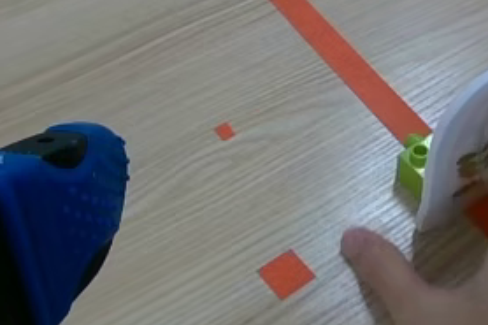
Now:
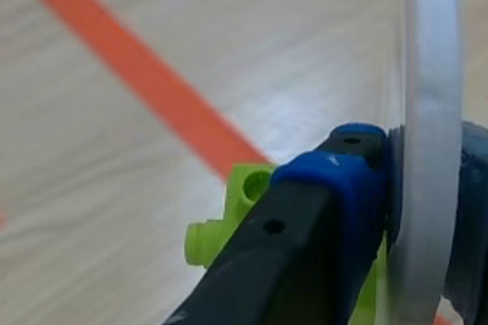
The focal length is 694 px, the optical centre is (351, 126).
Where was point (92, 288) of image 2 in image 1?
[292, 177]
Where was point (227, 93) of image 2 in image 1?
[384, 61]
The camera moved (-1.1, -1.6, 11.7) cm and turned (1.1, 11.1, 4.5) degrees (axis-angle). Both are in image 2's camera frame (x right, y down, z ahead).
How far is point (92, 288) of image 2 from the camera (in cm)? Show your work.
Same point in image 1: (292, 177)
Lens distortion: small
With the camera's turn undone = (292, 177) rotated by (-1.1, -11.1, -4.5) degrees = (157, 203)
Shift in y = 203 - 288 = -85 px
Pixels from centre = 203 - 126 = 77 px
Depth = (focal length * move down - pixels from centre * move ahead) / shift = (694 * (-1.6) - 77 * 11.7) / (-85) = (-1110.4 - 900.9) / (-85) = -2011.3 / (-85) = 23.7 cm
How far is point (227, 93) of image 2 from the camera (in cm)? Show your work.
Same point in image 1: (384, 61)
Lens distortion: small
With the camera's turn undone = (384, 61) rotated by (-1.1, -11.1, -4.5) degrees = (244, 77)
Shift in x = 244 - 227 = 17 px
Pixels from centre = 244 - 351 = -107 px
Depth = (focal length * move right - pixels from centre * move ahead) / shift = (694 * (-1.1) - (-107) * 11.7) / 17 = (-763.4 - (-1251.9)) / 17 = 488.5 / 17 = 28.7 cm
